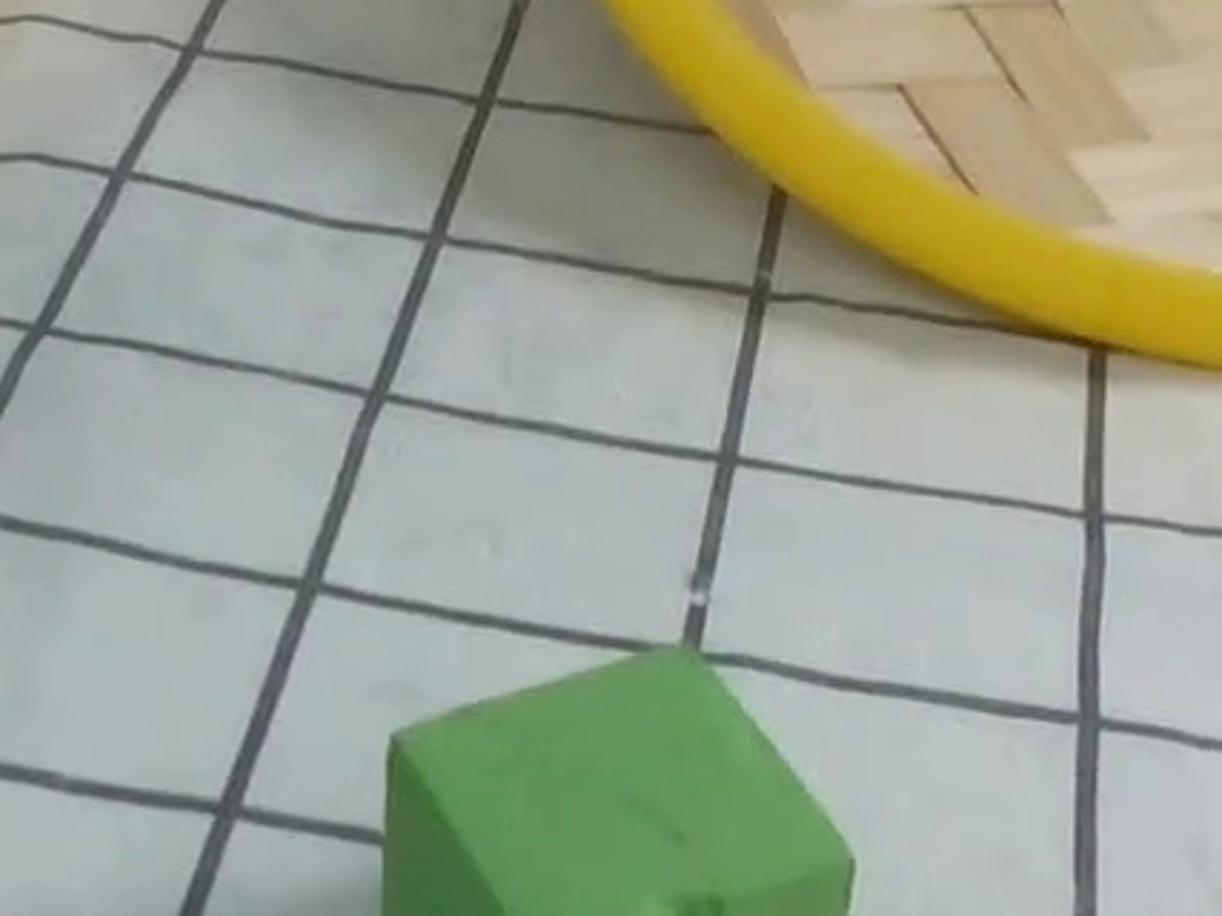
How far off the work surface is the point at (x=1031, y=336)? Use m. approximately 0.000m
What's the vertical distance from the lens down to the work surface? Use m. approximately 0.214m
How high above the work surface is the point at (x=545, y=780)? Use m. approximately 0.036m
